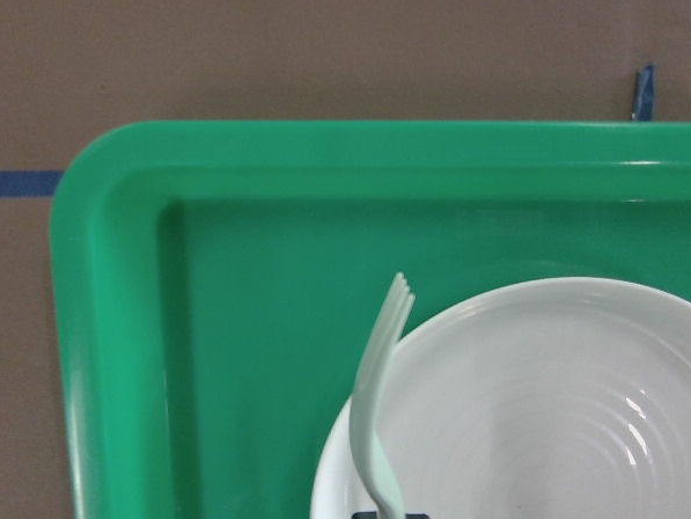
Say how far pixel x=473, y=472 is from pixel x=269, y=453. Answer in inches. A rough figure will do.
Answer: 3
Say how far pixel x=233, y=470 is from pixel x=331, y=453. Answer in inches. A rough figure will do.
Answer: 2
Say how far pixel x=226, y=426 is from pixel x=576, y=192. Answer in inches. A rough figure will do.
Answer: 6
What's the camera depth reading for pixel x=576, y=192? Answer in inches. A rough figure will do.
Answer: 8
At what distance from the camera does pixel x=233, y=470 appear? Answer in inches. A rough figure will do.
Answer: 9
